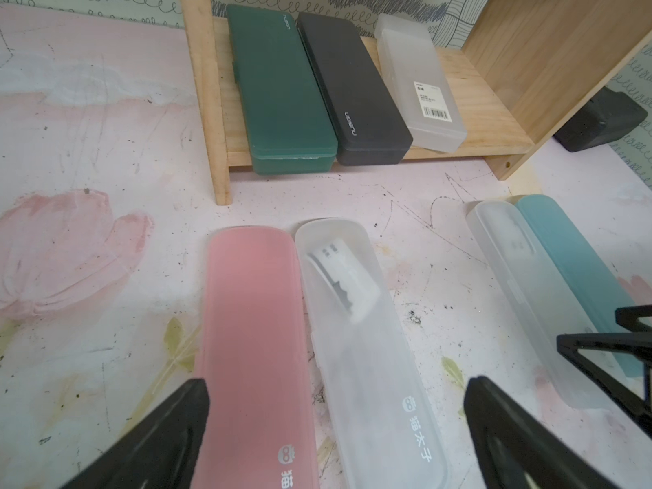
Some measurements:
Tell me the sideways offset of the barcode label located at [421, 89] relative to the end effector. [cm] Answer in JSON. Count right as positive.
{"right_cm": 9.1}
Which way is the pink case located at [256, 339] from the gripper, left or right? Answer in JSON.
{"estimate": "left"}
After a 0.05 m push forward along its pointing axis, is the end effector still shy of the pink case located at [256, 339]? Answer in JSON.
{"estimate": true}
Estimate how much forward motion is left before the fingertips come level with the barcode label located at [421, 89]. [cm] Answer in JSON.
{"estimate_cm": 26.6}
